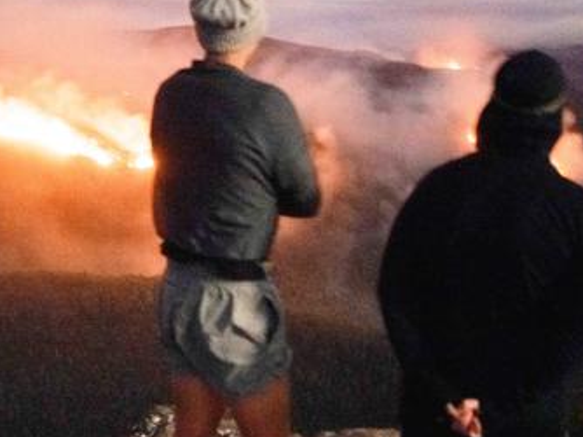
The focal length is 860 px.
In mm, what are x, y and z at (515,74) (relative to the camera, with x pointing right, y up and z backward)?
(901, 575, -3534)

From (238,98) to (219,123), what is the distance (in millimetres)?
146

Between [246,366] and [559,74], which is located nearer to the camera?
[559,74]

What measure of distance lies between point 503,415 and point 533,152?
1112 millimetres

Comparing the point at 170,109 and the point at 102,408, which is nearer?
the point at 170,109

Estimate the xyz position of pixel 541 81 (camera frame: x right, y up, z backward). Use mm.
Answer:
(998, 542, -3506)

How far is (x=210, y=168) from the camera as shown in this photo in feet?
13.6

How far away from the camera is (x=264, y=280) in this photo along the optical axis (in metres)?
4.33

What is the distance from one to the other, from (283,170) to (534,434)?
1.66 metres

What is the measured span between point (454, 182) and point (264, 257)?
113cm

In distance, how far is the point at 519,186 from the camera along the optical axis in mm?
3517

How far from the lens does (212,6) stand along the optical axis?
4.09 meters

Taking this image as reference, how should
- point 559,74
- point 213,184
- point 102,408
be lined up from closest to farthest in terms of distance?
point 559,74
point 213,184
point 102,408

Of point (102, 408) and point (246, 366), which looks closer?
point (246, 366)

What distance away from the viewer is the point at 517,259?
3.50 m

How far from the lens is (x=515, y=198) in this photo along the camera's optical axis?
11.5 feet

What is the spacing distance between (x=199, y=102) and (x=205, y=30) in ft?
1.12

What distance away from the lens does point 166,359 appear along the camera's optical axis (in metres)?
4.64

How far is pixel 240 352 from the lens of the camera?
14.1ft

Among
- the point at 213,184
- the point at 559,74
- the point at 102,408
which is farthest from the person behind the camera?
the point at 102,408

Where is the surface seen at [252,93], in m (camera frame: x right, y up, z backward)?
(-0.18, 0.58, -4.07)

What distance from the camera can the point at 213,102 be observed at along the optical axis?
4104 mm

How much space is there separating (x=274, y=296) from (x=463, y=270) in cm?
113
